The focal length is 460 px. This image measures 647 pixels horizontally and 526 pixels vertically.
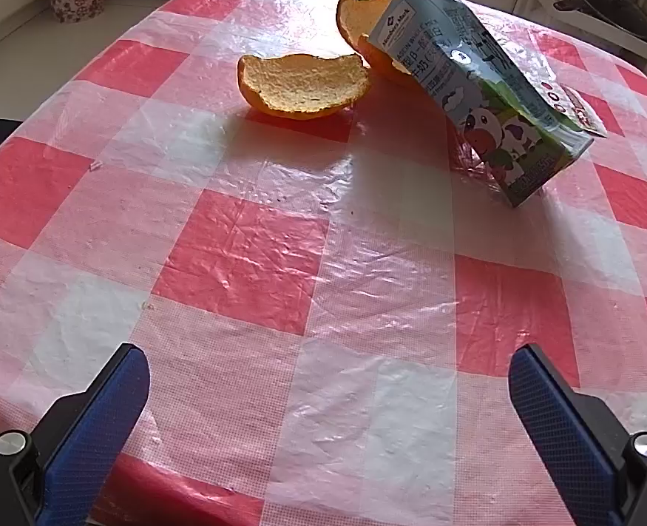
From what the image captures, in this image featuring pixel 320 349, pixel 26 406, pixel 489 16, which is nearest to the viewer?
pixel 26 406

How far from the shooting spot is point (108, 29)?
43.33 inches

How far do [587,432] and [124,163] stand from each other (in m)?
0.195

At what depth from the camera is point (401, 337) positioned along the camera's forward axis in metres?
0.157

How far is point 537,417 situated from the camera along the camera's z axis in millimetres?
95

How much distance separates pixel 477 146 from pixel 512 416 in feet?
0.418

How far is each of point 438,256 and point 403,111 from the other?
10.8 cm

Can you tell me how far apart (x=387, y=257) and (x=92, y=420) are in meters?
0.128

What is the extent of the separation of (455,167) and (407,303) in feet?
0.310

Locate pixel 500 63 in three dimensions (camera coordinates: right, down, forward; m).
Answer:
(0.091, -0.100, 0.203)

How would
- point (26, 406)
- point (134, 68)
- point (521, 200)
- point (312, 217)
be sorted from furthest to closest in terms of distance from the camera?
1. point (134, 68)
2. point (521, 200)
3. point (312, 217)
4. point (26, 406)

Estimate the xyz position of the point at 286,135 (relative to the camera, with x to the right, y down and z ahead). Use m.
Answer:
(-0.018, -0.062, 0.218)

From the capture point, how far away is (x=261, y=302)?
0.156m

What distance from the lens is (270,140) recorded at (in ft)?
0.700

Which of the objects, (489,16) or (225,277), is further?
(489,16)

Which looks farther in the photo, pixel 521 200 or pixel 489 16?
pixel 489 16

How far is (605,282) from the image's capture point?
0.628 feet

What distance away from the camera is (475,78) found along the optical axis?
189mm

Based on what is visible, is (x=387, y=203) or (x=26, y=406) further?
(x=387, y=203)

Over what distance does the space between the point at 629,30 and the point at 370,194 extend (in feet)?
3.875

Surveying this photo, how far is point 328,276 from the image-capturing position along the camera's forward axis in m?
0.169

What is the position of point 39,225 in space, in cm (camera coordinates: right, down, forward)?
(-11.3, -1.3, 15.5)

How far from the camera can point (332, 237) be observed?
181 mm
